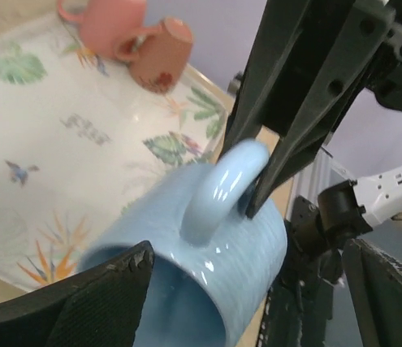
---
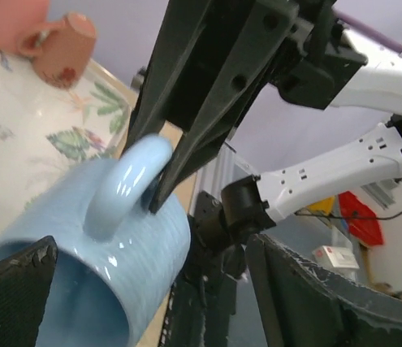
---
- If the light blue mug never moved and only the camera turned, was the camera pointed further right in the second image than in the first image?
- yes
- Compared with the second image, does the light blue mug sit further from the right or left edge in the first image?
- left
